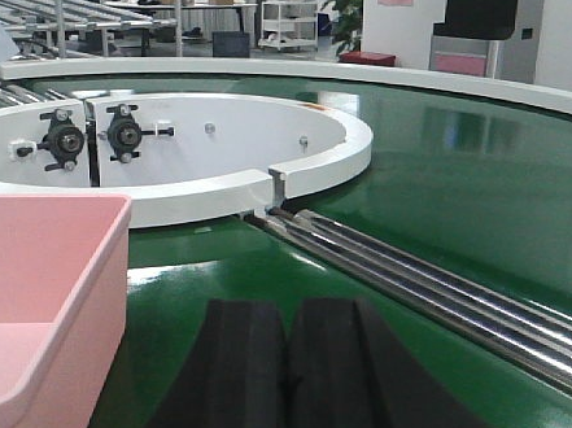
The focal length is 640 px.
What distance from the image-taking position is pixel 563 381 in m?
0.437

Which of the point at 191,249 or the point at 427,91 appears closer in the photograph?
the point at 191,249

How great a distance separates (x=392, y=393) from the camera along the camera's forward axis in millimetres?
88

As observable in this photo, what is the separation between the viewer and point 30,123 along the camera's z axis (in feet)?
3.370

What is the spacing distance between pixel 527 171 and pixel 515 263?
326 mm

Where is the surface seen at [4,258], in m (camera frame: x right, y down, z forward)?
(-0.205, 0.032, 0.474)

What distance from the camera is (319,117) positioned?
1.054 metres

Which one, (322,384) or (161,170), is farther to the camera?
(161,170)

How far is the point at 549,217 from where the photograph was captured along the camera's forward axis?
28.62 inches

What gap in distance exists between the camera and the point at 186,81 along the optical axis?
1546mm

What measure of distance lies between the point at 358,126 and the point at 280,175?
276 mm

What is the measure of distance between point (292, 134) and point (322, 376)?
1031 mm

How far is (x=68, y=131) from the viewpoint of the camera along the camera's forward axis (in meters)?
1.066

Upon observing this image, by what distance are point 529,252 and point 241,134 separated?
648 millimetres

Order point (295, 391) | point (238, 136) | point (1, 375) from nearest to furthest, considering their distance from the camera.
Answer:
point (295, 391)
point (1, 375)
point (238, 136)

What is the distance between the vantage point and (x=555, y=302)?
54.1 centimetres

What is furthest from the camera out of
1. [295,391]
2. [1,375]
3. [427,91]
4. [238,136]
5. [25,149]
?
[427,91]

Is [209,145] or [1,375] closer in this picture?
[1,375]

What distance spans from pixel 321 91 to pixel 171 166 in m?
0.451

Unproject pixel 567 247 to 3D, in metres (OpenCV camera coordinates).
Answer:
(0.280, 0.033, 0.650)

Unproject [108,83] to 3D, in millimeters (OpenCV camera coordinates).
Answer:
(-416, -305, 1492)

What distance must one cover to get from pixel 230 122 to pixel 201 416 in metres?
1.109

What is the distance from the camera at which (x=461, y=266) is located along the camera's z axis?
606mm
